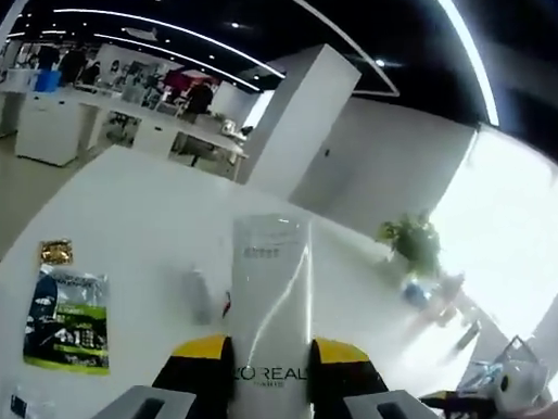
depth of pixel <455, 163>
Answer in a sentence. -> I'd say 6.5 feet.
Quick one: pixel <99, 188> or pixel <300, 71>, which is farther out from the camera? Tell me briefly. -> Probably pixel <300, 71>.
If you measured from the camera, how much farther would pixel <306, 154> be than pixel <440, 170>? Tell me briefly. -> 2.5 feet farther.
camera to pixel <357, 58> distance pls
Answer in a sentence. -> It's roughly 8.0 feet from the lens.
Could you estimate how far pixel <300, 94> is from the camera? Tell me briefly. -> 8.1 feet.
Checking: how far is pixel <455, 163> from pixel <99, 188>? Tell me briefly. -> approx 9.5 feet
